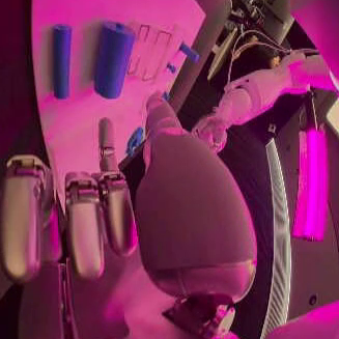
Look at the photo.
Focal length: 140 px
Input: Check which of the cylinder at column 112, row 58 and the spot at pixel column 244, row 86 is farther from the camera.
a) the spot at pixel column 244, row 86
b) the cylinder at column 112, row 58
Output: a
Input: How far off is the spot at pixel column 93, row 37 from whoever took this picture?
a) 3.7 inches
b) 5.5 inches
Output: a
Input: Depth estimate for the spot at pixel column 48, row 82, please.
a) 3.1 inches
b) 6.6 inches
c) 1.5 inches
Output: a
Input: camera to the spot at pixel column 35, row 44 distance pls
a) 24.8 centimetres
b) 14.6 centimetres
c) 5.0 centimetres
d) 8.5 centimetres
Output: c
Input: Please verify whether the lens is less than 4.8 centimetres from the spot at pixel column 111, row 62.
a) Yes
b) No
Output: b
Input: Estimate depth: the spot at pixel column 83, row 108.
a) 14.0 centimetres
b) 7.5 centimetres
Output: a
